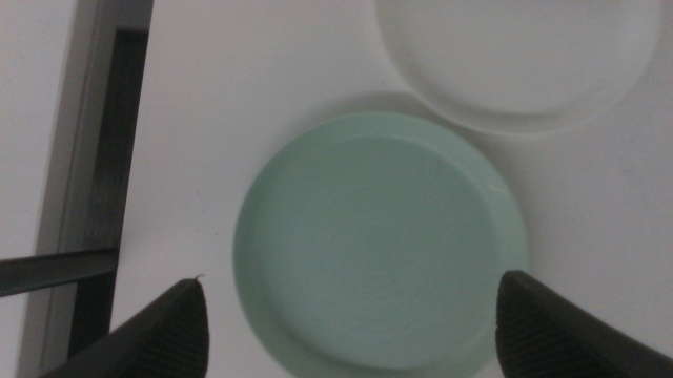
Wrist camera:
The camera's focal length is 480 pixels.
**Question:** Distance between the white bowl at <522, 58> and the mint green bowl at <381, 245> please
Report lengths in inches. Write numbers in words.
**Answer:** six inches

**Question:** Using depth, how far is pixel <607, 42> from pixel <76, 44>, in inches? Write numbers in words.
**Answer:** fifteen inches

**Question:** how far away is the white bowl at <522, 58> from the camera in this shot
Report lengths in inches. Write numbers in words.
**Answer:** thirteen inches

**Question:** the depth at the mint green bowl at <381, 245>, in inches? Write numbers in words.
**Answer:** twelve inches

**Question:** Camera distance of pixel <620, 234>, in inches? Write numbers in words.
**Answer:** twelve inches

**Question:** Pixel <242, 314> is how far from pixel <125, 205>, in inches? Write numbers in words.
**Answer:** four inches

